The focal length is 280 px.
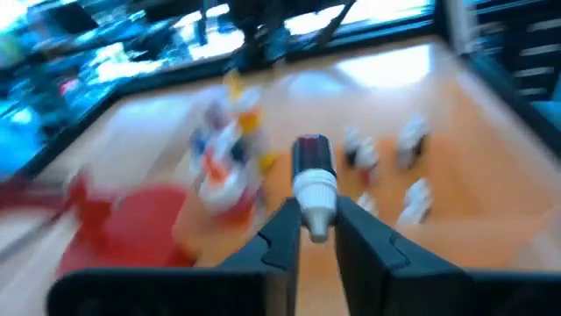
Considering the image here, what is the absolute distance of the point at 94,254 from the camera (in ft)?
0.890

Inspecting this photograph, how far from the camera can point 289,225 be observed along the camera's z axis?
0.261 feet

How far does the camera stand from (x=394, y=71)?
46.8 cm

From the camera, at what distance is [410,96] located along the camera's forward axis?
1.314ft

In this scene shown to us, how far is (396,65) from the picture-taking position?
483 mm

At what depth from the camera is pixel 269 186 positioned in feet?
1.068

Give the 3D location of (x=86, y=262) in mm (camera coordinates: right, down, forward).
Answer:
(-185, 96, 264)

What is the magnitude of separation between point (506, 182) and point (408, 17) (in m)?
0.440

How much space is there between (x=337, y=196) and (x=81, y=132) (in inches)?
25.65

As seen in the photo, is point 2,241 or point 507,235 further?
point 2,241

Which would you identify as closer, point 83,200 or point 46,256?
point 83,200

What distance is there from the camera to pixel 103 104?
66.1cm

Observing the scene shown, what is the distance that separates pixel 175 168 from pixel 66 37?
238.9cm

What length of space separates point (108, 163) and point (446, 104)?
0.511m

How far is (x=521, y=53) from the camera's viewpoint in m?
0.527

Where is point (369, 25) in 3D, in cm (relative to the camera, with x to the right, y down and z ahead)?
(18.0, -28.1, 58.8)

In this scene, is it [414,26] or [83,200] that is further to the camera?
[414,26]

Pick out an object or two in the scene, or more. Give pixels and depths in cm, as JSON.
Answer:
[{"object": "small dark white-capped dropper bottle", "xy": [312, 180], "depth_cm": 10.7}]
